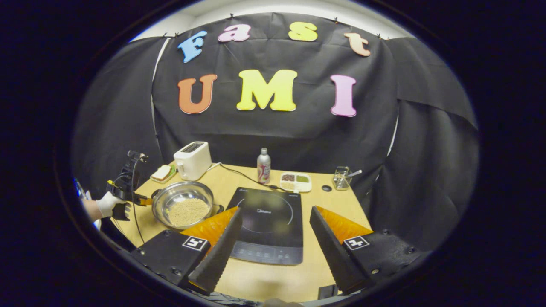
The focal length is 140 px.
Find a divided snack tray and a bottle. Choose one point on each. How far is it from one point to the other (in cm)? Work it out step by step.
Divided snack tray: at (294, 180), depth ≈ 70.5 cm
Bottle: at (264, 160), depth ≈ 63.7 cm
Offset in the image plane ≈ 19.4 cm
Depth offset = 70.5 − 63.7 = 6.8 cm
Straight-line distance = √(offset in the image plane² + depth offset²) = √(19.4² + 6.8²) = 20.6 cm
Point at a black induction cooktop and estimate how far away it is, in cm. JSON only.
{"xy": [270, 241], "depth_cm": 33.3}
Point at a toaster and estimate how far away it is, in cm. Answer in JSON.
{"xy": [192, 157], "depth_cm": 60.7}
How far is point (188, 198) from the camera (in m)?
0.49
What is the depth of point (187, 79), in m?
0.68
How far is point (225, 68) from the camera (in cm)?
68.1
